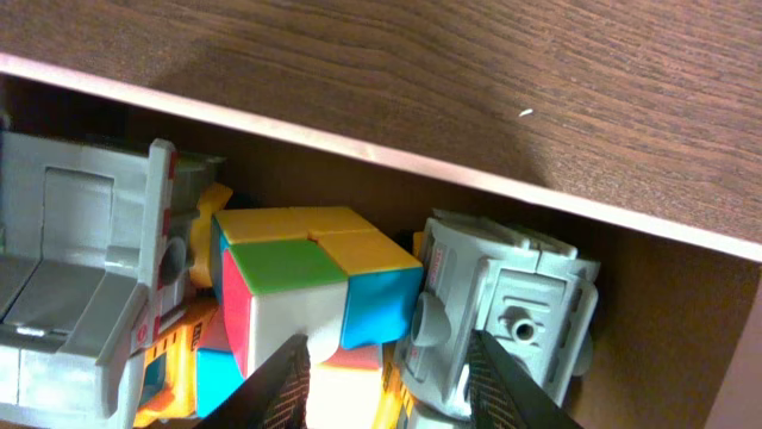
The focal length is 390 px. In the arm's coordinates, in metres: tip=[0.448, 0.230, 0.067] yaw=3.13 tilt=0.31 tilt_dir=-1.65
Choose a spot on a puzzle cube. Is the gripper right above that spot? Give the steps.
Puzzle cube: at (283, 291)
Where the gripper would land: (375, 311)
Offset right in the picture ≈ -0.027 m
Offset up in the picture ≈ 0.011 m
Picture right, in the arm's axes = (cos(yaw), sin(yaw)) = (cos(3.13), sin(3.13)) = (-1.000, 0.012)
Picture up, in the arm's axes = (-sin(yaw), cos(yaw)) = (-0.012, -1.000)
Move = offset right * picture right + offset up * picture up = -0.027 * (-1.000, 0.012) + 0.011 * (-0.012, -1.000) = (0.027, -0.011) m
New position = tip + move = (0.448, 0.230) + (0.027, -0.011) = (0.475, 0.219) m
Distance to move = sqrt(0.027^2 + (-0.011)^2) = 0.029 m
Lined up (within 0.02 m)? 0.029 >= 0.02, so no
